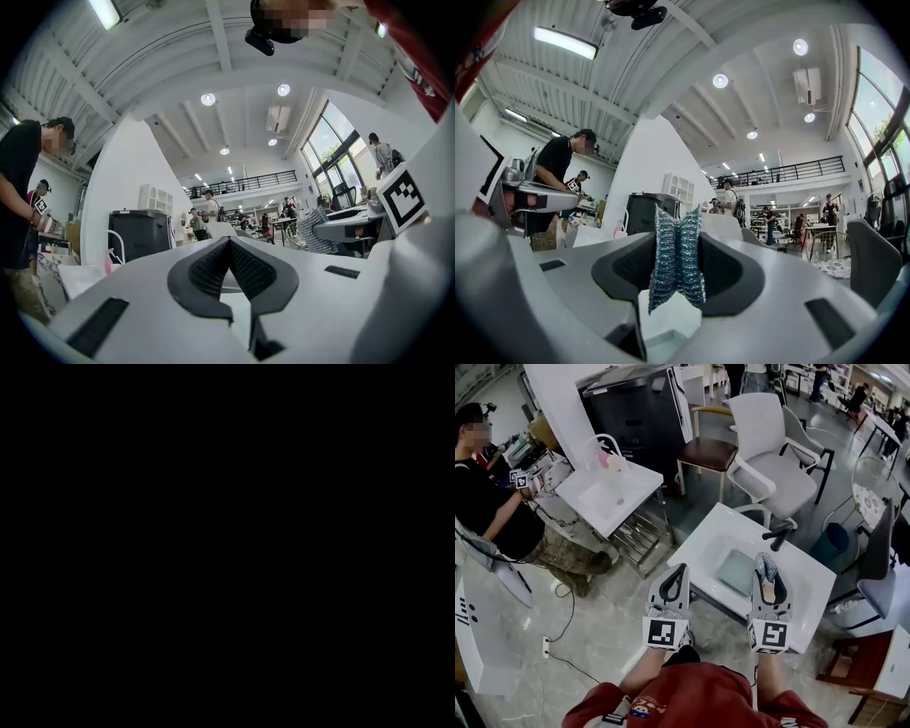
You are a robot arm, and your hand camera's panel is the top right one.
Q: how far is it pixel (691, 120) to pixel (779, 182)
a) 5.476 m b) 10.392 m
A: a)
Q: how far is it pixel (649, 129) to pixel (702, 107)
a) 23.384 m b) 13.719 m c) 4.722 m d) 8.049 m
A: c)
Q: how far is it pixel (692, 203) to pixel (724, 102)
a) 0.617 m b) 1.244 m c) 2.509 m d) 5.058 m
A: d)
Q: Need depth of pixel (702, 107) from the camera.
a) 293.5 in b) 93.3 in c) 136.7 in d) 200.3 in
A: d)
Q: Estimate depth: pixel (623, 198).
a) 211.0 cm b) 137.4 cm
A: b)
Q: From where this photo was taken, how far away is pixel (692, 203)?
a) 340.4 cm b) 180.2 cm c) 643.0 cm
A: a)
